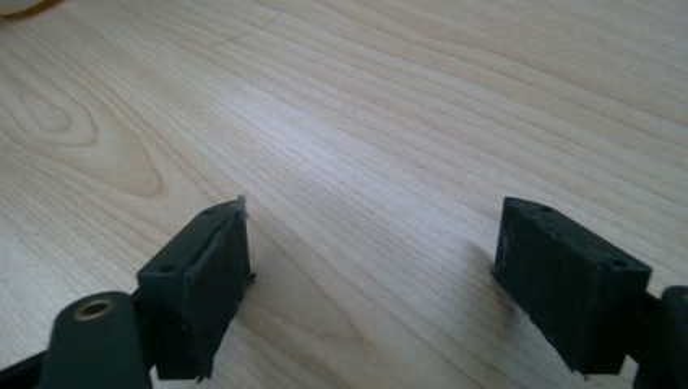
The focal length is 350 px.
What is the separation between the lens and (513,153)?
0.412 feet

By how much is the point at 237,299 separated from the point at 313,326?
2.3cm

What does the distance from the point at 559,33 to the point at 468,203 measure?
4.05 inches

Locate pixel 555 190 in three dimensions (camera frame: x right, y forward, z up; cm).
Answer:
(7.2, 11.8, 0.1)

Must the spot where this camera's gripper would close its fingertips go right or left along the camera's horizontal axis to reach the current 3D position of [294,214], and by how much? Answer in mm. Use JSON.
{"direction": "left", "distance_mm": 24}

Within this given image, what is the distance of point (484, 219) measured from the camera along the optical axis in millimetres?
113

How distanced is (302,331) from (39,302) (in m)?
0.075

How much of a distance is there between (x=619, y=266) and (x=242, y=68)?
5.47 inches

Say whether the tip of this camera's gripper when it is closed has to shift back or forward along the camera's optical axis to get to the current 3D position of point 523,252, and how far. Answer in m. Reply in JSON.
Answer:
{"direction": "back", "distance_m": 0.034}

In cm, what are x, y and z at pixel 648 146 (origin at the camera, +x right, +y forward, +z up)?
(11.1, 12.7, 1.7)

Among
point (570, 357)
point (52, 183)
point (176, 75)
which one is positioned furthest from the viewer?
point (176, 75)

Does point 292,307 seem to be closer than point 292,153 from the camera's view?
Yes

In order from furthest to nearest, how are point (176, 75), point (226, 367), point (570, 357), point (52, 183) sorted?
point (176, 75)
point (52, 183)
point (226, 367)
point (570, 357)

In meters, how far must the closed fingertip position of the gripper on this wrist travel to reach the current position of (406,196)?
0.014

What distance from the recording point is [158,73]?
0.473 feet

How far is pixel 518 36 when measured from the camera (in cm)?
15.6

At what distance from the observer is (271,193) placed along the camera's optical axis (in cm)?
11.7

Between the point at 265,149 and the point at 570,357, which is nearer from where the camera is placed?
the point at 570,357

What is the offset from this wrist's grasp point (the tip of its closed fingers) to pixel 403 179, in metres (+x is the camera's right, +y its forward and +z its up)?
(0.011, 0.008, 0.012)

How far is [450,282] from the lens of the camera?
10.3cm

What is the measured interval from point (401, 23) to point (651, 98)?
10.6 centimetres

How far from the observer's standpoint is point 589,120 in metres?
0.133

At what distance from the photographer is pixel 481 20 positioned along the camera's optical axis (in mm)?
161

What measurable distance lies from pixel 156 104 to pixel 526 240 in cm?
13.5

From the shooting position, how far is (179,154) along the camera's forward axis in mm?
124

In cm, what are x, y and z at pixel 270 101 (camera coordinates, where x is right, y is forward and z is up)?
(-2.8, 13.7, 3.6)
